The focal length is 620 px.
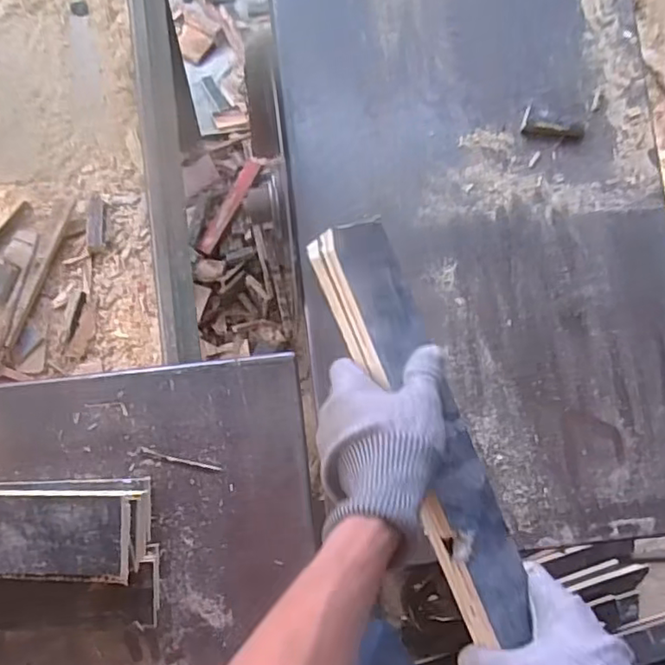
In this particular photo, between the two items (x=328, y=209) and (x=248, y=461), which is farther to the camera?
(x=328, y=209)

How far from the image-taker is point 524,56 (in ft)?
2.399

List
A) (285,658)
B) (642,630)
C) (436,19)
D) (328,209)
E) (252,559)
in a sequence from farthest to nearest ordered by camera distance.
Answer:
(642,630), (436,19), (328,209), (252,559), (285,658)

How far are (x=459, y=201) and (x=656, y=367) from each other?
0.859 feet

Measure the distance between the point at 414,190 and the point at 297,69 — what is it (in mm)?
174

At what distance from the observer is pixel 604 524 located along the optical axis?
0.621m

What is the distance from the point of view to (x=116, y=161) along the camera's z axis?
750mm

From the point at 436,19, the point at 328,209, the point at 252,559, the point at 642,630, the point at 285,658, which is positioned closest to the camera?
the point at 285,658

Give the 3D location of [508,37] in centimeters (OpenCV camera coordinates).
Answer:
(17.9, -29.8, 73.7)

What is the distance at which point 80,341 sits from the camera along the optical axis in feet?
2.218

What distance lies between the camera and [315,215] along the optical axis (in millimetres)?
661

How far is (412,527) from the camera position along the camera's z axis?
14.62 inches

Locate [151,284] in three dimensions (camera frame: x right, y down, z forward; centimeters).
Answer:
(-20.5, -4.6, 69.2)

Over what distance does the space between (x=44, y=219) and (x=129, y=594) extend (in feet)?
1.460

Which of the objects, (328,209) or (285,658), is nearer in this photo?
(285,658)

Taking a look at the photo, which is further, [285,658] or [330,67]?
[330,67]

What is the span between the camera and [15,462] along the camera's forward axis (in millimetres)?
590

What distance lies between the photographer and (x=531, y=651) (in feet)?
1.378

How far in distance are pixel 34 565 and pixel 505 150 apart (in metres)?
0.606

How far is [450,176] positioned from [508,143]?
0.232 feet

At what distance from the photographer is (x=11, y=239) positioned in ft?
2.339

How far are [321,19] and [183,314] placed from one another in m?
0.339

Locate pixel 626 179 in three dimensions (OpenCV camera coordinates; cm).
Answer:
(29.8, -14.6, 70.5)
